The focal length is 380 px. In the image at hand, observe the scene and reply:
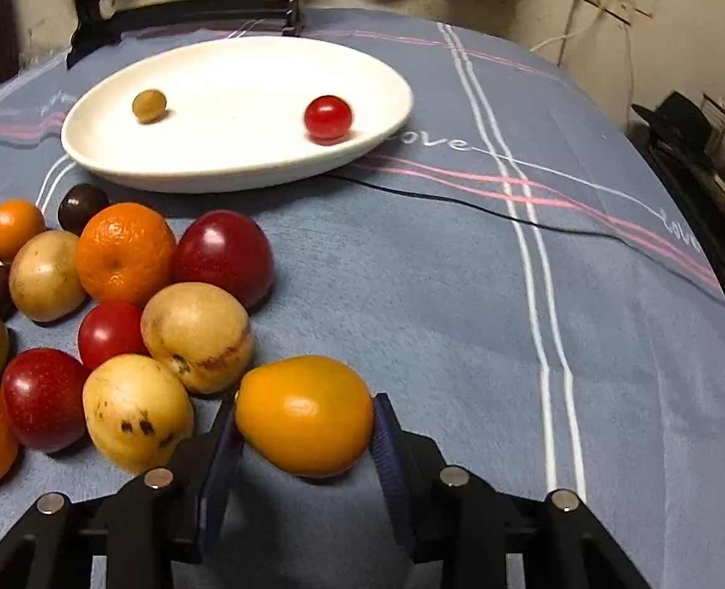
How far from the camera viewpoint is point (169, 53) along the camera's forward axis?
0.28m

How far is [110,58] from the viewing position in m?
0.36

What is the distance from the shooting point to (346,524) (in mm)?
108

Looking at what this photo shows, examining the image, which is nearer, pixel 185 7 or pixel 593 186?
pixel 593 186

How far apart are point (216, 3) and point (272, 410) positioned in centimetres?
57.5

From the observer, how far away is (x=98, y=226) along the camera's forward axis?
12.5 centimetres

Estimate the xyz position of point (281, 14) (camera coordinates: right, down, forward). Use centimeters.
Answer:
(-9.8, -39.7, 42.5)

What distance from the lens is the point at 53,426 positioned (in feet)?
0.28

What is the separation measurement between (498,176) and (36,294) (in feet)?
0.88

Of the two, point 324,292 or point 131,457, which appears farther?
point 324,292

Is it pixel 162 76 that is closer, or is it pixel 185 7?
pixel 162 76

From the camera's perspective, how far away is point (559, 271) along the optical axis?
0.19 m

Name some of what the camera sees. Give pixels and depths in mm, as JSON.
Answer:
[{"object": "plate", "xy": [165, 173], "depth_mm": 156}, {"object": "counter", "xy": [438, 288], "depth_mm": 175}, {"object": "brown fruit", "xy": [149, 106], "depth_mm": 228}, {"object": "pale fruit", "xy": [137, 413], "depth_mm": 89}, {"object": "red fruit", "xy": [327, 119], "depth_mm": 220}, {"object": "yellow-orange fruit", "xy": [304, 414], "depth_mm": 95}]

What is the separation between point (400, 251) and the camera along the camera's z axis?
0.18 m

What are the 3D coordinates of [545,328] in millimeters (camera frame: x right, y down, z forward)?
(90, 15, 171)

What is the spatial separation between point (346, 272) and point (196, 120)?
0.18 metres

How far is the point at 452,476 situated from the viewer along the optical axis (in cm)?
7.8

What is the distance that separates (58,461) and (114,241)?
3.50 inches
